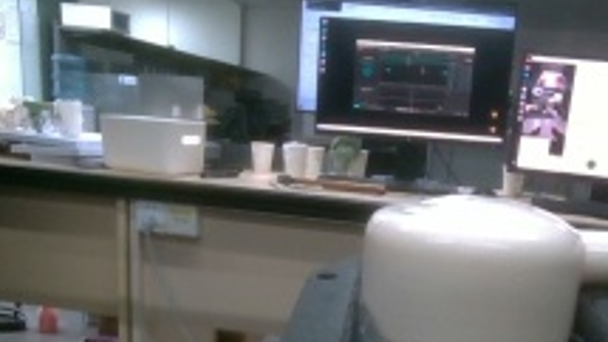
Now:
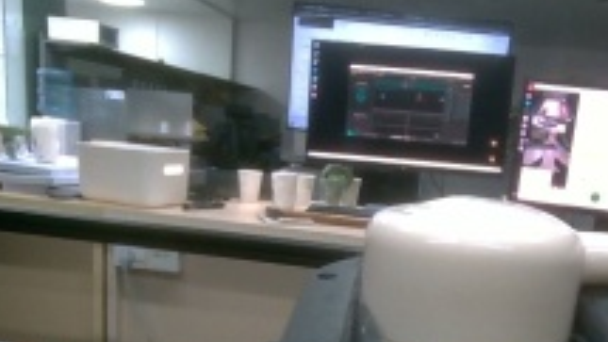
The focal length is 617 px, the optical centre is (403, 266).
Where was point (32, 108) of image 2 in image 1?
[47, 94]
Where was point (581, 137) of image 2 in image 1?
[577, 106]
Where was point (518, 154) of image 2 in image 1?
[518, 123]
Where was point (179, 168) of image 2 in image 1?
[196, 138]
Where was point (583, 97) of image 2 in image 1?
[580, 68]
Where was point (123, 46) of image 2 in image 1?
[134, 32]
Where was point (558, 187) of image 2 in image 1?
[555, 155]
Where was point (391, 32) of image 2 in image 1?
[397, 14]
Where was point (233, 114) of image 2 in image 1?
[242, 99]
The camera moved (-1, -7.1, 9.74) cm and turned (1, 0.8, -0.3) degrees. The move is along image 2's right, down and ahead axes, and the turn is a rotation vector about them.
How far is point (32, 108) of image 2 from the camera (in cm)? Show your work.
Same point in image 1: (47, 94)
Lens distortion: small
Without the rotation = (47, 94) rotated by (-1, -0.8, 0.3) degrees = (38, 102)
Shift in x = 38 - 32 = 6 px, too small to triangulate
Estimated depth ≈ 487.0 cm
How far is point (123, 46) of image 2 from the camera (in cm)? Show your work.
Same point in image 1: (134, 32)
Lens distortion: small
Without the rotation = (134, 32) rotated by (-1, -0.8, 0.3) degrees = (127, 41)
Shift in y = 41 - 46 = -5 px, too small to triangulate
Estimated depth ≈ 453.2 cm
